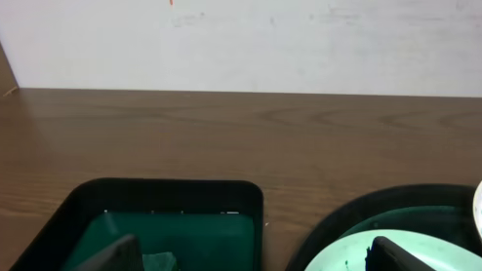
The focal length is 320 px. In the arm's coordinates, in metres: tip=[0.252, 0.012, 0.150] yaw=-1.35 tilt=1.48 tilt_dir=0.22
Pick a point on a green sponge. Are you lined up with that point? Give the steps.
Green sponge: at (158, 262)
Spot straight below the gripper: below the picture
Offset right in the picture ≈ -0.076 m
Offset up in the picture ≈ 0.100 m
Picture right, in the arm's axes = (cos(yaw), sin(yaw)) = (cos(-1.35), sin(-1.35)) = (0.219, -0.976)
Picture up, in the arm's axes = (-sin(yaw), cos(yaw)) = (0.976, 0.219)
Move = offset right × picture right + offset up × picture up = -0.076 × (0.219, -0.976) + 0.100 × (0.976, 0.219) = (0.081, 0.096) m
Target = tip + move = (0.252, 0.012) + (0.081, 0.096) = (0.333, 0.108) m
Length of the move = √(0.081² + 0.096²) = 0.126 m
Lined up (within 0.02 m)? 0.126 ≥ 0.02, so no
